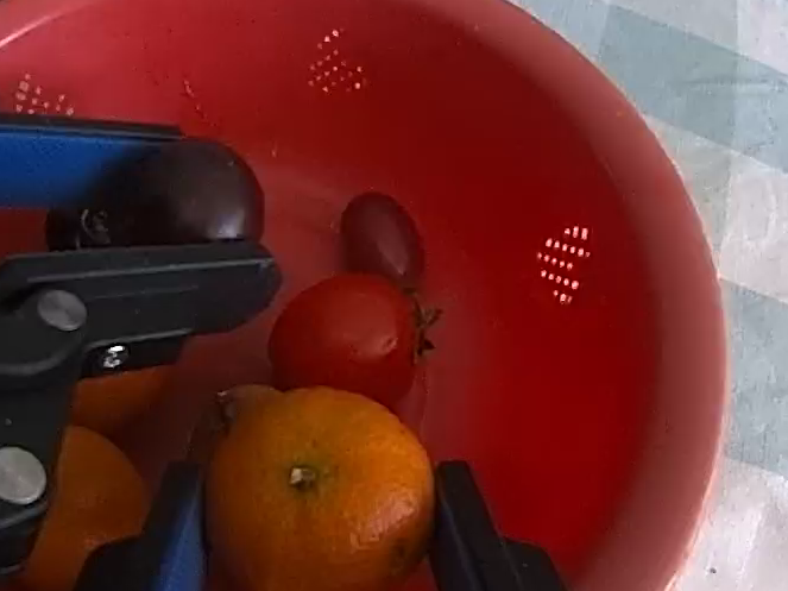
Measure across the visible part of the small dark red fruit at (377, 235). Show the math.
Real span ~ 2.1 cm
Endpoints: (340, 222), (420, 251)
Apparent span = sqrt((420 - 340)**2 + (251 - 222)**2) = 85 px
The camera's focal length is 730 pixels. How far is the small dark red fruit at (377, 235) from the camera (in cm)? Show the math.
Depth = focal length * real span / apparent span = 730 * 2.1 / 85 = 18.0 cm
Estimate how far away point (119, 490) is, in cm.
13.5
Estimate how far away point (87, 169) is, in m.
0.136
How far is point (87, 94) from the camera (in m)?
0.183
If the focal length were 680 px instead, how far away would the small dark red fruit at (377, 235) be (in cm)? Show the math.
Depth = focal length * real span / apparent span = 680 * 2.1 / 85 = 16.8 cm
